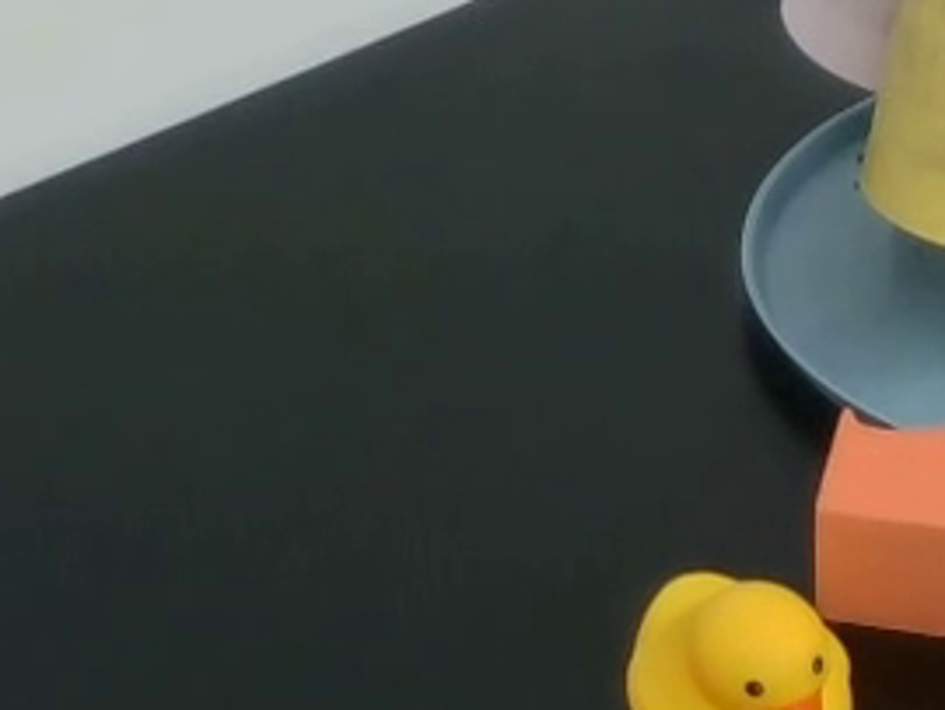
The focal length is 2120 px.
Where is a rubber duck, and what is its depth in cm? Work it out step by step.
Position in the image: (740, 676)
Edges: (632, 661), (852, 705)
Apparent size = sqrt((852 - 632)**2 + (705 - 661)**2) = 224 px
Actual size ~ 4.6 cm
Distance = focal length * actual size / apparent size = 2120 * 4.6 / 224 = 43.5 cm
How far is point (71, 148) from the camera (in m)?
0.70
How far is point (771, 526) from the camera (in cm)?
52.0
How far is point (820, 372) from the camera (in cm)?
55.8
